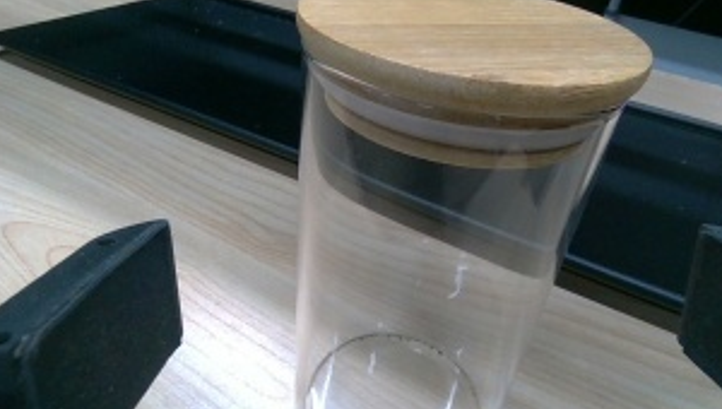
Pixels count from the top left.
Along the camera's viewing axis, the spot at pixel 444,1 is 109 mm out.
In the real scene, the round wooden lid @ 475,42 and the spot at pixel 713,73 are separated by 1815 mm, point to point.
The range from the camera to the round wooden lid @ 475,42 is 88 mm.
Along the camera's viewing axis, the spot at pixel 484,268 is 100 mm out.
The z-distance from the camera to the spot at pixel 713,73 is 1525 mm.
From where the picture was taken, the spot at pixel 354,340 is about 117 mm away.
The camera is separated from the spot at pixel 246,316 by 202 mm.
